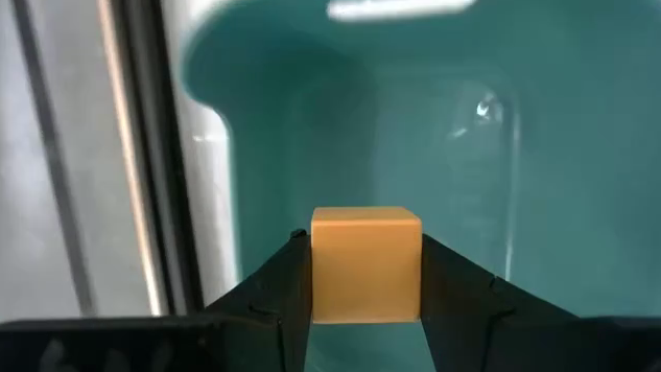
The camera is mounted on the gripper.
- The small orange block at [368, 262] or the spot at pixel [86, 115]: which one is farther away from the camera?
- the spot at pixel [86, 115]
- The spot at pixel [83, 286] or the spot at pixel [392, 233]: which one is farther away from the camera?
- the spot at pixel [83, 286]
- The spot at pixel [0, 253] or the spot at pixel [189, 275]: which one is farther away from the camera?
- the spot at pixel [0, 253]
